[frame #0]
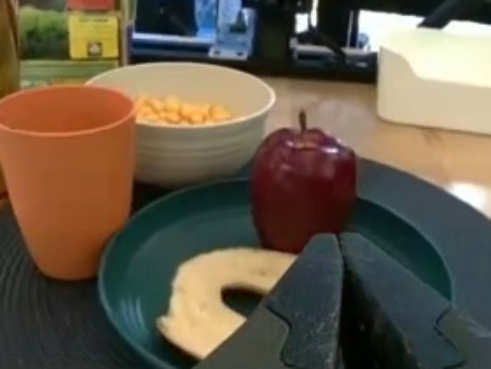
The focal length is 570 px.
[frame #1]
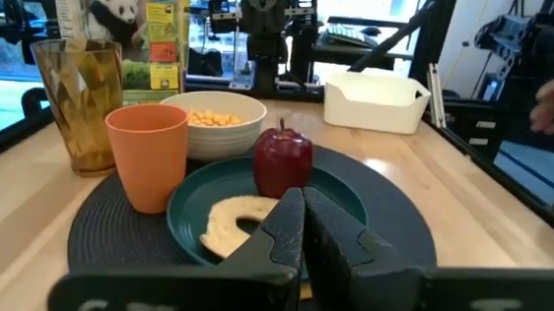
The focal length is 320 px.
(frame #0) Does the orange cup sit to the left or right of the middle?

left

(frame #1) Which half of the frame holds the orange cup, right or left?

left

